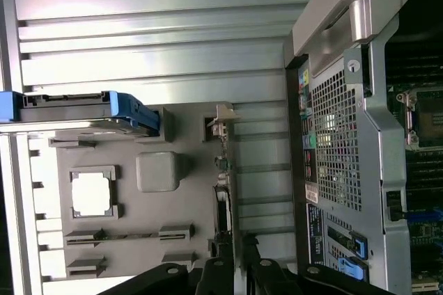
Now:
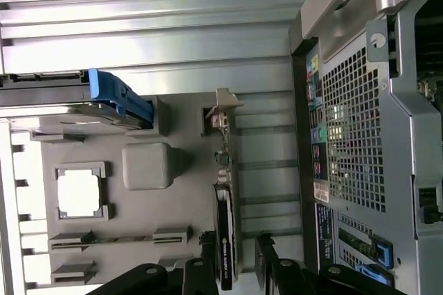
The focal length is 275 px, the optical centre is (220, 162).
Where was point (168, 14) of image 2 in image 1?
[172, 31]
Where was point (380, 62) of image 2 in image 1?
[356, 84]
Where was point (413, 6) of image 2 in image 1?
[383, 37]
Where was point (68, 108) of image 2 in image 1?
[90, 123]
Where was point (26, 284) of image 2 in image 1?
[42, 277]
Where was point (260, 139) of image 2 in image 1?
[256, 145]
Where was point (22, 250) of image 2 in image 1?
[39, 246]
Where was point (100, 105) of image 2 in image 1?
[118, 120]
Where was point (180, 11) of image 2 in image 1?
[182, 27]
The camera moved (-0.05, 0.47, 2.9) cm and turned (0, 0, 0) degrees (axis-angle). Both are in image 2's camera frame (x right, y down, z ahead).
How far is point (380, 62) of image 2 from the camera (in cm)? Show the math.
In image 1: (356, 84)
Lens distortion: small
Without the rotation = (356, 84) rotated by (0, 0, 0) degrees = (356, 84)
Disparity in x = 356 - 380 = -24 px
Pixels from centre = 356 - 220 = 136 px
Depth = (focal length * move right - pixels from centre * move ahead) / disparity = (275 * (-0.05) - 136 * 2.9) / (-24) = (-13.75 - 394.4) / (-24) = -408.15 / (-24) = 17.0 cm
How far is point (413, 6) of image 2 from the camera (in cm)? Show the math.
In image 1: (383, 37)
Lens distortion: small
Without the rotation = (383, 37) rotated by (0, 0, 0) degrees = (383, 37)
Disparity in y = 37 - 6 = 31 px
Pixels from centre = 37 - 162 = -125 px
Depth = (focal length * move down - pixels from centre * move ahead) / disparity = (275 * 0.47 - (-125) * 2.9) / 31 = (129.25 - (-362.5)) / 31 = 491.75 / 31 = 15.9 cm
